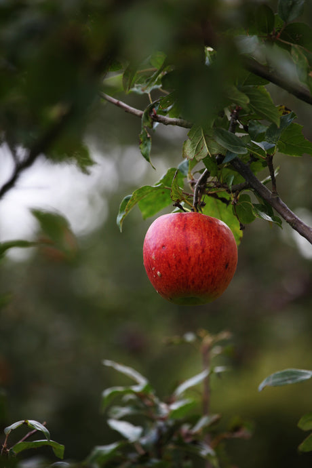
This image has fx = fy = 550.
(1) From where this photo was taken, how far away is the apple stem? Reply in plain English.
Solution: 43.9cm, roughly.
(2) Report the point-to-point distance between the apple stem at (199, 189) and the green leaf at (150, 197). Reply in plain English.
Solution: Approximately 5.0cm.
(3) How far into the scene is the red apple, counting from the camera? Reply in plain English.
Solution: Looks like 41.6cm.
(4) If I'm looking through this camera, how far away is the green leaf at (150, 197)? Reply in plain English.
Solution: It's roughly 46.9cm from the lens.
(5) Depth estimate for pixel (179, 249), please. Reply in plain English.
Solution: It's roughly 41.8cm from the lens.
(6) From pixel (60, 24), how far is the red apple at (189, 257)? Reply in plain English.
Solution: Close to 21.1cm.
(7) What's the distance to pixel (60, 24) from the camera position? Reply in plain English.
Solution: Roughly 25.3cm.
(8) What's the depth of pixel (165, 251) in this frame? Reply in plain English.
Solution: 42.2cm, roughly.
